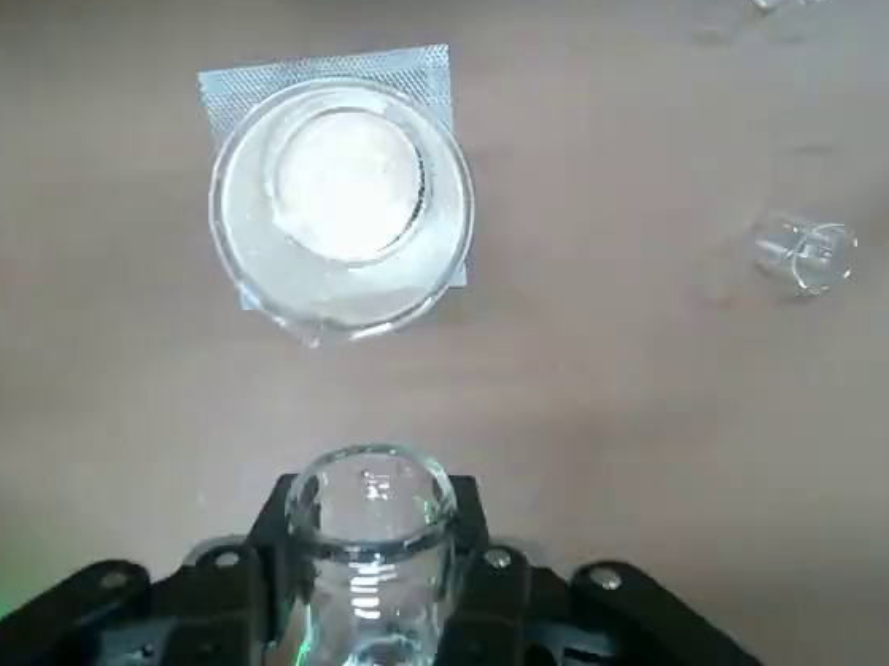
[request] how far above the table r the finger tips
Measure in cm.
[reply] approximately 32.7 cm
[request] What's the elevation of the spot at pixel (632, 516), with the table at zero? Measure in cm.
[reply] approximately 0.0 cm
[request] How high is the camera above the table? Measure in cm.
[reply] approximately 46.2 cm
